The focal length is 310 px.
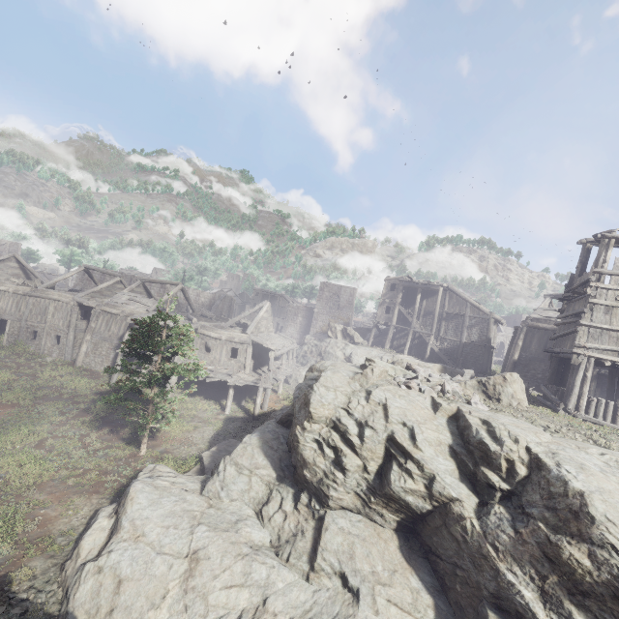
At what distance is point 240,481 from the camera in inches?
452

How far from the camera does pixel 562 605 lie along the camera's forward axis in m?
6.20

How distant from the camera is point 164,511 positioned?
9938 millimetres

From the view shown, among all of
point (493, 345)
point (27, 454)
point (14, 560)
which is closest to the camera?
point (14, 560)

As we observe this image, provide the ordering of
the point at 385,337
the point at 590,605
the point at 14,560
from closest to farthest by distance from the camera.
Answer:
the point at 590,605 < the point at 14,560 < the point at 385,337

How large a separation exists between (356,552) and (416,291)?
107 feet

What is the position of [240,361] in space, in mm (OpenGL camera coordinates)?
(-5656, -4232, -25312)

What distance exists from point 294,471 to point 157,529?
182 inches

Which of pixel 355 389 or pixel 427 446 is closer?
pixel 427 446

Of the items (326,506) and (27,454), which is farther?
(27,454)

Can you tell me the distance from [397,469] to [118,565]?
8.18 meters

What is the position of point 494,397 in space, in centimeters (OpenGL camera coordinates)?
(806, -385, -1347)

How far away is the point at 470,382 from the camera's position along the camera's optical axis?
13.9 m

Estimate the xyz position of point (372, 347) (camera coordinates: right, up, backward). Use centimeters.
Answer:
(725, -437, -3541)

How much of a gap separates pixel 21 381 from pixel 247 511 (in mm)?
21855

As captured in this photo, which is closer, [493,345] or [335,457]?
[335,457]

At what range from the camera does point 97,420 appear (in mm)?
18531

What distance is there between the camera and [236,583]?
811 centimetres

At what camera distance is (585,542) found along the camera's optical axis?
6.29m

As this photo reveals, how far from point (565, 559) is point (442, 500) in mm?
2712

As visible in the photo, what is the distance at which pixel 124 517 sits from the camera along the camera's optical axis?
31.7 feet

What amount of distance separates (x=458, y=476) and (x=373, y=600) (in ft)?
12.5

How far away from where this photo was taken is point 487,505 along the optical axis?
316 inches
